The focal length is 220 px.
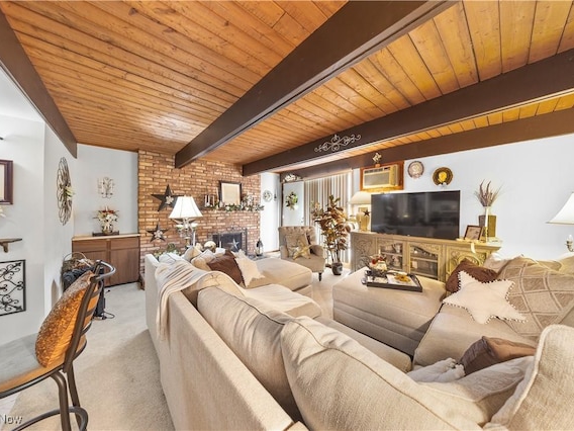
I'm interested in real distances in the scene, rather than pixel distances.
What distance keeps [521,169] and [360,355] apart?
3.82m

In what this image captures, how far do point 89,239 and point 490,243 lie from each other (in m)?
5.85

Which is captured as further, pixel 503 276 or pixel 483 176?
pixel 483 176

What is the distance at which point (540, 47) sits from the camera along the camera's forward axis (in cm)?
143

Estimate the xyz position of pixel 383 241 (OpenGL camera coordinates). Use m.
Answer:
(1.70, -0.45, -3.79)

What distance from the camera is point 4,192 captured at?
1936 mm

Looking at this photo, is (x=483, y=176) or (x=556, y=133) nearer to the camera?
(x=556, y=133)

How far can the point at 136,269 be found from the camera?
3902mm

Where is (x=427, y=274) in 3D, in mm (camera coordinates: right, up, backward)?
(2223, -932, -3382)

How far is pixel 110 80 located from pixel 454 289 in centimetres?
353

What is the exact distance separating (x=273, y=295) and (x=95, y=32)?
2244mm

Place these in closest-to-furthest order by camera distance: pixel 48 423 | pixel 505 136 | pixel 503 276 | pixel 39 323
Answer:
1. pixel 48 423
2. pixel 503 276
3. pixel 39 323
4. pixel 505 136

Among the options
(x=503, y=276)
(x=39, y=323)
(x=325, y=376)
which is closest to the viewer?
(x=325, y=376)

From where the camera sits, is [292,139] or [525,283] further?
[292,139]

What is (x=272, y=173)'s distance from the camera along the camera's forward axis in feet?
20.3

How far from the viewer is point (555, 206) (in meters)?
2.62

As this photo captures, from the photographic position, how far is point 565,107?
2.32 metres

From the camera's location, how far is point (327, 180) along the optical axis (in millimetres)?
5310

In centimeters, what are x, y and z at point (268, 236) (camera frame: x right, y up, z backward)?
(-53, -59, -620)

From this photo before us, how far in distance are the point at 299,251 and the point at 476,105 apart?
2.96 meters

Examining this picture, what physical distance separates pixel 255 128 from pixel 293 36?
1.76 meters

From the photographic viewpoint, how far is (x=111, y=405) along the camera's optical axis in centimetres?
146

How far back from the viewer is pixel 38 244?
6.90 feet
